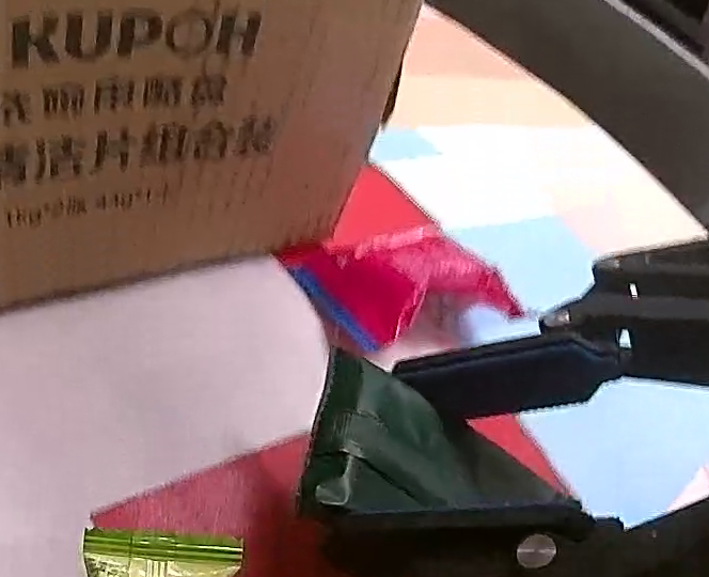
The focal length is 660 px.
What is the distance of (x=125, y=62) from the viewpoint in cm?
14.9

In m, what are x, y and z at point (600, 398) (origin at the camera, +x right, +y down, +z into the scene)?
(0.106, 0.039, 0.263)

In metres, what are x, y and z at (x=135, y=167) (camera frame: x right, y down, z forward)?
(-0.058, -0.035, 0.173)

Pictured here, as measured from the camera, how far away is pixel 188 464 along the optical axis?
16.8 centimetres

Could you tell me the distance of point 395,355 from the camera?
0.750 feet

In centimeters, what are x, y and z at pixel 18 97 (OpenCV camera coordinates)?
(-7.4, -4.9, 13.6)

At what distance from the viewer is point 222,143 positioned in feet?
0.613

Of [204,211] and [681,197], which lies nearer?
[204,211]

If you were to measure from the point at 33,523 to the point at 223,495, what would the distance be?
0.051 m

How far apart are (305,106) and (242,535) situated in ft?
0.413

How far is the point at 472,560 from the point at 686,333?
0.072m

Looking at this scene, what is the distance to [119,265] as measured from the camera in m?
0.196

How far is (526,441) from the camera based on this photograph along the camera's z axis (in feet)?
0.742

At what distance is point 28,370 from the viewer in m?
0.170

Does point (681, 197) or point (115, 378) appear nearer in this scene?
point (115, 378)

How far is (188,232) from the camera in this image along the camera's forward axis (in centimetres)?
20.4

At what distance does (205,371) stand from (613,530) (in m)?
0.130

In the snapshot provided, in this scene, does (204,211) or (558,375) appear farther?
(204,211)

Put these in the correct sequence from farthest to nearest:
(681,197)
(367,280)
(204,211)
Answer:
(681,197), (367,280), (204,211)

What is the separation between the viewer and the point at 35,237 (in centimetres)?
16.7

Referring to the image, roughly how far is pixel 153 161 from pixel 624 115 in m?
0.596

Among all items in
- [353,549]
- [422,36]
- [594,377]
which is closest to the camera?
[353,549]

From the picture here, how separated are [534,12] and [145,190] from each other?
2.123 ft
